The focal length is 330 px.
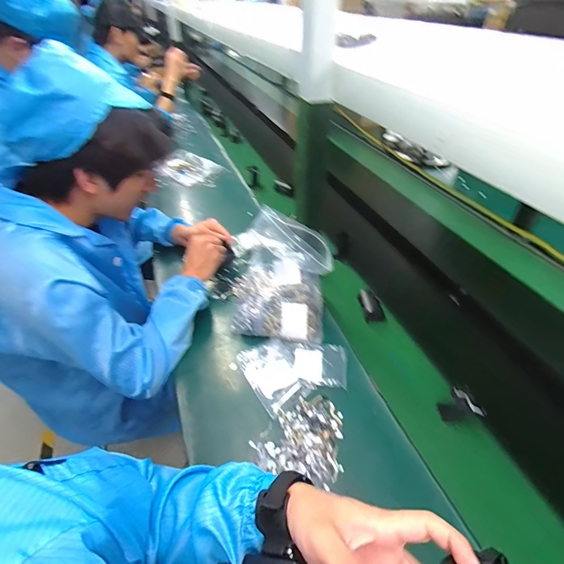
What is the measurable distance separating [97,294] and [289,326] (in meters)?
0.347

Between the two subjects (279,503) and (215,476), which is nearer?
(279,503)

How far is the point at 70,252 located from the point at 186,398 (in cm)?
32.3

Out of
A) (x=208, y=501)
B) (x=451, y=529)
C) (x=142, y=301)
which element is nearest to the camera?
(x=451, y=529)

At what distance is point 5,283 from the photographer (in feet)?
1.833

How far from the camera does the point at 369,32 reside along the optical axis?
2.102 ft

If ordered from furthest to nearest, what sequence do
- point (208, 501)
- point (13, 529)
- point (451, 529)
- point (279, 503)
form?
point (208, 501)
point (279, 503)
point (451, 529)
point (13, 529)

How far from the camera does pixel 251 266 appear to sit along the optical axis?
28.08 inches

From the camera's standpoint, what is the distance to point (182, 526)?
1.176 feet

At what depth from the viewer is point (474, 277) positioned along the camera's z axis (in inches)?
43.48

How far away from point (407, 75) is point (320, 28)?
357 mm

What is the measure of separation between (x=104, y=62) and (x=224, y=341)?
46.90 inches

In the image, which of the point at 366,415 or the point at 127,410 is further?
the point at 127,410

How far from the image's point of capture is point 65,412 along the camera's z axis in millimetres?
786

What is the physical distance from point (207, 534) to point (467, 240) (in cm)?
108.8

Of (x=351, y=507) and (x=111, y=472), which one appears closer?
(x=351, y=507)

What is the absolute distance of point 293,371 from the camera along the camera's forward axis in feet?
2.013

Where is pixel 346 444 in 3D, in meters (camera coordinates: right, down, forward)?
(0.106, 0.266, 0.546)

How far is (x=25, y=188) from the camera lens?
611mm

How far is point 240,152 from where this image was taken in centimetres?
147.7

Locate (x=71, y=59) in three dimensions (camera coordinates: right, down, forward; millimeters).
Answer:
(-305, -321, 483)

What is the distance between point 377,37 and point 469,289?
822 mm

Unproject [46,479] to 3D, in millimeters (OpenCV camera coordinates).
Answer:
(-187, 156, 265)
